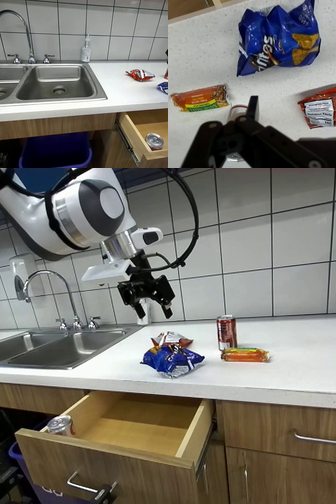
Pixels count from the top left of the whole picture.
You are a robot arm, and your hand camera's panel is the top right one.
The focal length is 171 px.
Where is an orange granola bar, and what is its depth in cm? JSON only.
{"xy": [198, 99], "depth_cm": 33.2}
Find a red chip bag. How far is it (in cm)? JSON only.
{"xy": [320, 112], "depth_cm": 32.8}
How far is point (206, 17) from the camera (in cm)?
25.8
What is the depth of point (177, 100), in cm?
34.0
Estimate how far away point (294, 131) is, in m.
0.44
